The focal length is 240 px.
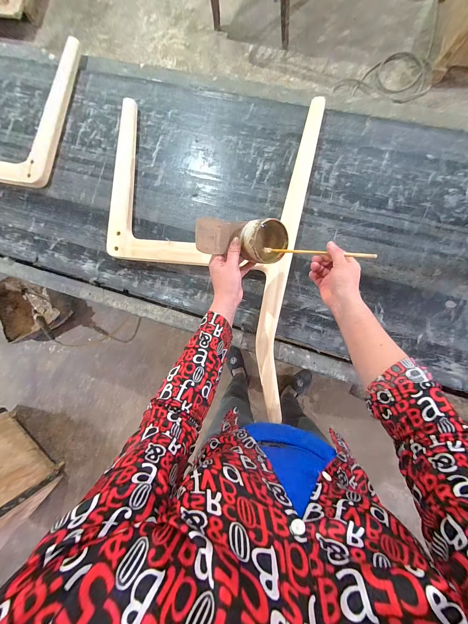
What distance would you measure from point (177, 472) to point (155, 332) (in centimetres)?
115.2

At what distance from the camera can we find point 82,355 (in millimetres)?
1405

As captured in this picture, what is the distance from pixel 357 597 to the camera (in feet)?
0.49

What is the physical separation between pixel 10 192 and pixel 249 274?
0.76m

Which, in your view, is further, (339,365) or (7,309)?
(7,309)

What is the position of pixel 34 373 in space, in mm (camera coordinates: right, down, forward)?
(-1214, 372, 1438)

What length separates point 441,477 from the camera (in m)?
0.24

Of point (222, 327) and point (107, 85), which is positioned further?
point (107, 85)

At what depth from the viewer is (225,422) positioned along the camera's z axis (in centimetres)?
50.0

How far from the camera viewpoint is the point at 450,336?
535mm

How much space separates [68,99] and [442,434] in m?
1.12

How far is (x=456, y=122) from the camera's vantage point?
53.4 centimetres

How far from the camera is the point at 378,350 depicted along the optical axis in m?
0.35

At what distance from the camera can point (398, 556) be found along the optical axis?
190 mm

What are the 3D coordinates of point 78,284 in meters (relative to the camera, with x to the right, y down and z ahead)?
(-0.441, -0.079, 0.670)

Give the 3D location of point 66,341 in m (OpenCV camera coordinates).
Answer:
(-0.992, 0.173, 1.398)

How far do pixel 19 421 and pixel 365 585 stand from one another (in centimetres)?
184.3

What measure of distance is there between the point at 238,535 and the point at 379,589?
3.80 inches

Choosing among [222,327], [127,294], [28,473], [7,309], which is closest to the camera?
[222,327]

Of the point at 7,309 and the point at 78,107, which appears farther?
the point at 7,309

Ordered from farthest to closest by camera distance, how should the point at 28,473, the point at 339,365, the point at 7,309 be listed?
the point at 7,309 → the point at 28,473 → the point at 339,365

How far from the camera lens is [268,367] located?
548 millimetres

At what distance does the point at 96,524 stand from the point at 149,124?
844 millimetres
